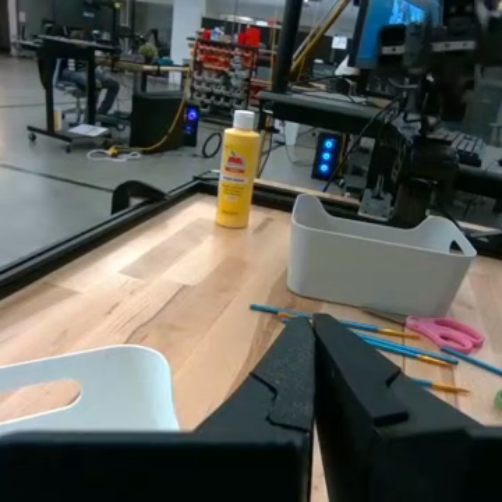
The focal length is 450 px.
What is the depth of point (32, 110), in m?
5.26
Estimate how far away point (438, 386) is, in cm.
38.3
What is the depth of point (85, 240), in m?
0.52
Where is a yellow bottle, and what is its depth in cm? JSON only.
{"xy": [239, 166], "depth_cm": 62.5}
